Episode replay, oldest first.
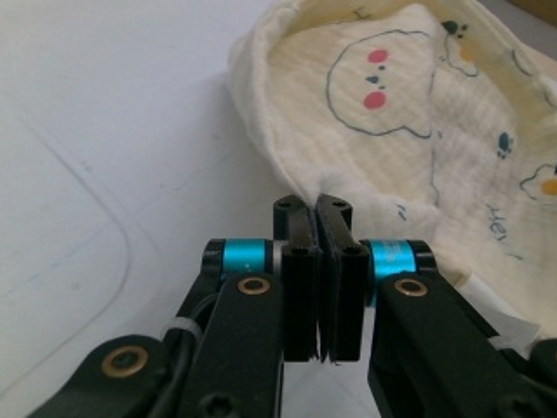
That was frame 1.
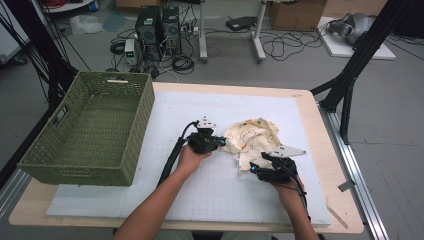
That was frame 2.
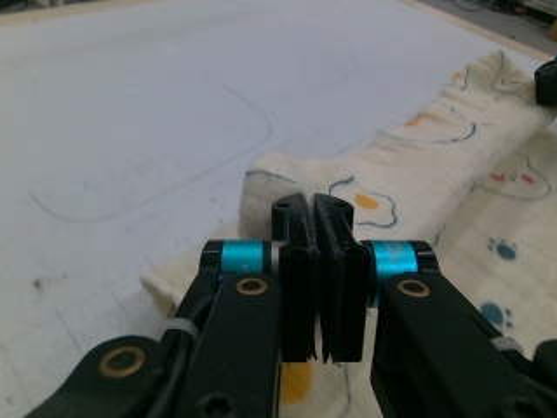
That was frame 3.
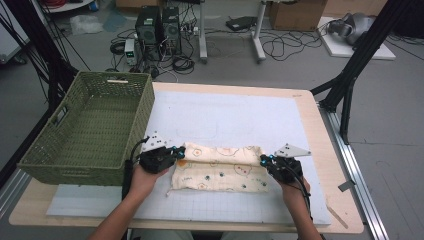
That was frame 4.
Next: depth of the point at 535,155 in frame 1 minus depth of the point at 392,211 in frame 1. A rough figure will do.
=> Around 3 in
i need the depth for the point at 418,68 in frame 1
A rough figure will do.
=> Around 7 in
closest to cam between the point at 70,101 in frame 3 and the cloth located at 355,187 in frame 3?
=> The cloth located at 355,187 in frame 3
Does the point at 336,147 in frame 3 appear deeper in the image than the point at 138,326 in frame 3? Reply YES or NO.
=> YES
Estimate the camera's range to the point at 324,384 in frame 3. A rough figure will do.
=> Around 6 in
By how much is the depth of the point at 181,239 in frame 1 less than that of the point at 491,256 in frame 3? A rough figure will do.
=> 2 in
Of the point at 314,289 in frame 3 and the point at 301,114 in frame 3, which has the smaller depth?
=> The point at 314,289 in frame 3
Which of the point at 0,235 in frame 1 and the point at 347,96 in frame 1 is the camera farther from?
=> The point at 347,96 in frame 1
